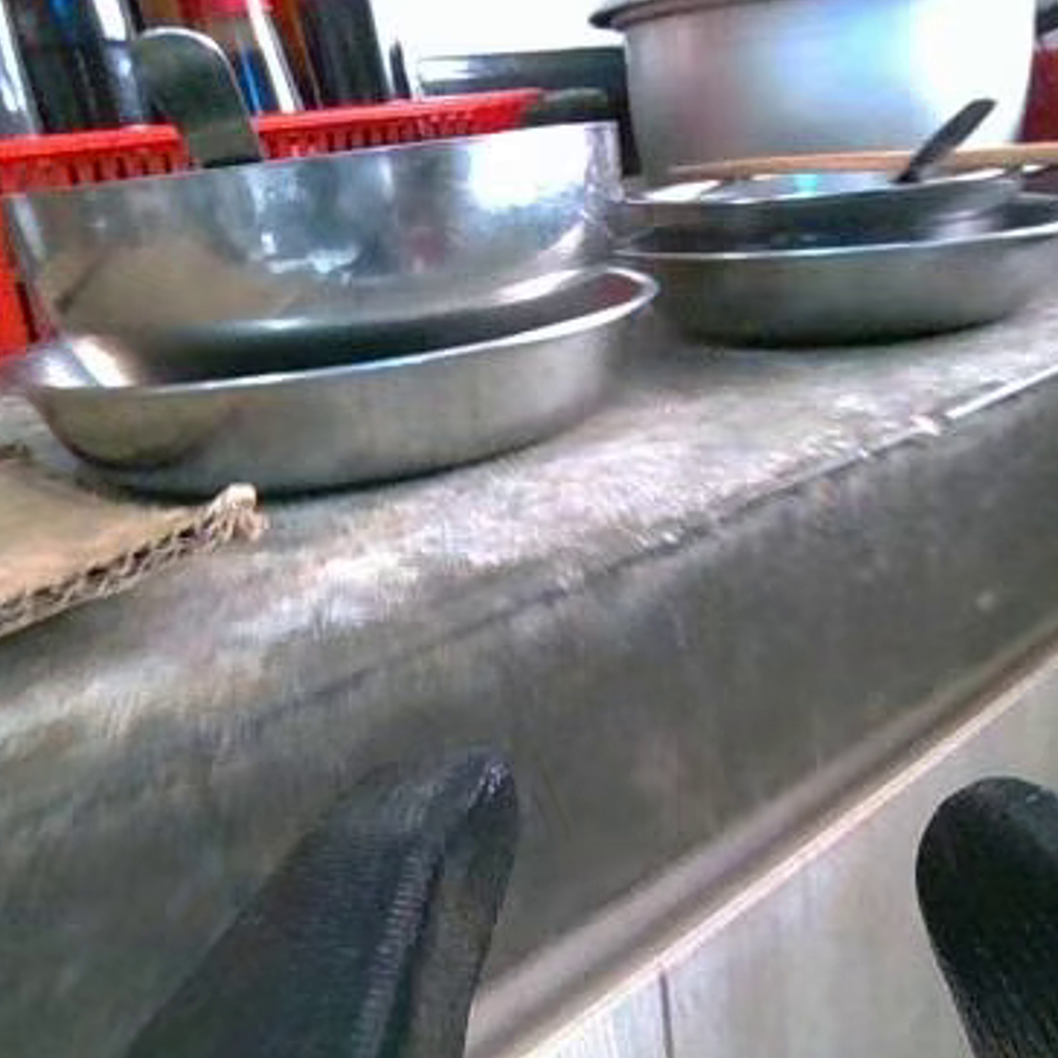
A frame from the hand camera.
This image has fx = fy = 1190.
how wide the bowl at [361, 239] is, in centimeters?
Around 3.2 centimeters.
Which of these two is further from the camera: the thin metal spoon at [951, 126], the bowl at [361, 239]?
The thin metal spoon.
